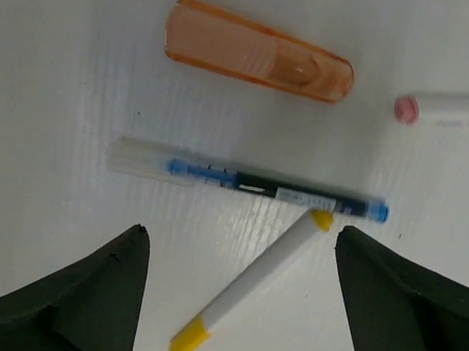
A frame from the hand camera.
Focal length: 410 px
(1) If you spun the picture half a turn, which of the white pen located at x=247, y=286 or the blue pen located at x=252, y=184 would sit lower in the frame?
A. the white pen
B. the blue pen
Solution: B. the blue pen
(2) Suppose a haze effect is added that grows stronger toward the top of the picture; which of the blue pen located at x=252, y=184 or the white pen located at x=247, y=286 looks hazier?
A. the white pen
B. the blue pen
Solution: B. the blue pen
